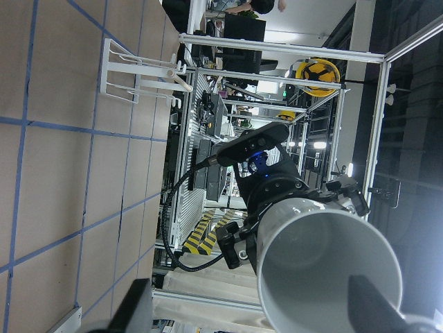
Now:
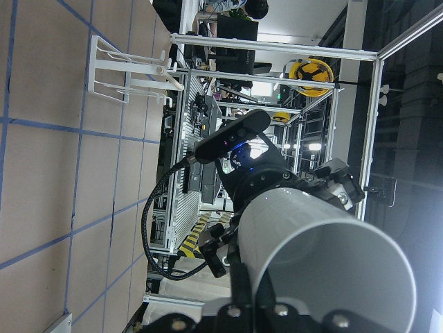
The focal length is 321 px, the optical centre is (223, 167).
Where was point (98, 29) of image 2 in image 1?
[111, 32]
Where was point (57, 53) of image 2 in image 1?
[72, 57]
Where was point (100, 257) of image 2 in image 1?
[109, 253]
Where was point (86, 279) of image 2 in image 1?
[96, 274]
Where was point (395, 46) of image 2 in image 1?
[402, 49]
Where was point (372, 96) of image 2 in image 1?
[378, 98]
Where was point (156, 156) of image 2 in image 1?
[163, 154]
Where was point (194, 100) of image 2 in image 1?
[200, 99]
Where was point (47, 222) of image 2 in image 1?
[60, 219]
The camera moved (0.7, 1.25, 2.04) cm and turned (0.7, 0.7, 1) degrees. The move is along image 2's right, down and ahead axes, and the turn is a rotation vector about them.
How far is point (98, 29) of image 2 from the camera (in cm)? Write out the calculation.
In image 1: (111, 32)
Lens distortion: small
With the camera's turn undone = (111, 32) rotated by (-0.7, -0.7, -1) degrees = (105, 38)
Disparity in y = 38 - 29 = 9 px, too small to triangulate
Estimated depth ≈ 76.9 cm
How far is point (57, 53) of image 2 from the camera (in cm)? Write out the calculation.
In image 1: (72, 57)
Lens distortion: small
With the camera's turn undone = (72, 57) rotated by (-0.7, -0.7, -1) degrees = (66, 63)
Disparity in y = 63 - 53 = 10 px
Pixels from centre = 63 - 167 = -104 px
Depth = (focal length * move down - pixels from centre * move ahead) / disparity = (321 * 1.25 - (-104) * 2.04) / 10 = (401.25 - (-212.16)) / 10 = 613.41 / 10 = 61.3 cm
